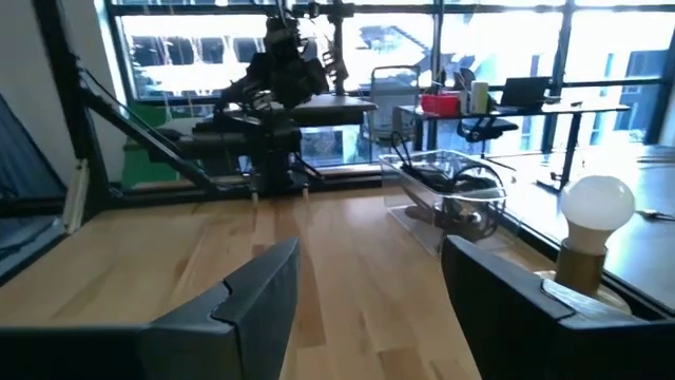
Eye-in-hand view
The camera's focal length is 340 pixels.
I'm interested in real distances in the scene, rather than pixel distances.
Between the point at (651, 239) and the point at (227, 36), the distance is 374 cm.
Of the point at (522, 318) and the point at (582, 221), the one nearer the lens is the point at (522, 318).
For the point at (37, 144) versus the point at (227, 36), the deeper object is the point at (227, 36).
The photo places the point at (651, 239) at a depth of 226 cm.
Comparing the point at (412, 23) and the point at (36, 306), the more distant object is the point at (412, 23).
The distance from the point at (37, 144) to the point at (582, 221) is 346 cm.
